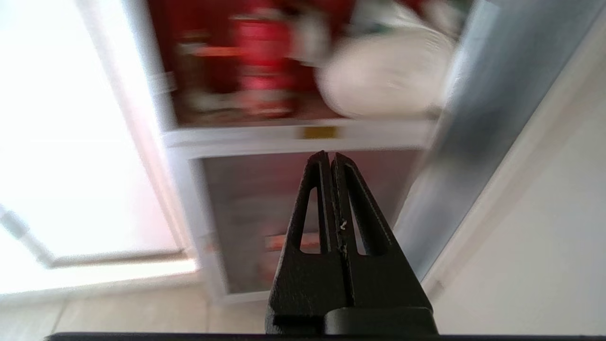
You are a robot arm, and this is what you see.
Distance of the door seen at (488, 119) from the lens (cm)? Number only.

63.6

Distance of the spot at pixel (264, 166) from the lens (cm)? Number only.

73.7

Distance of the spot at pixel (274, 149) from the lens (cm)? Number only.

70.2

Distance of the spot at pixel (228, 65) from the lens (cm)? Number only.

68.4

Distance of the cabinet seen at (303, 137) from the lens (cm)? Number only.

68.7

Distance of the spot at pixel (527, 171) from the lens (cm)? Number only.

56.3

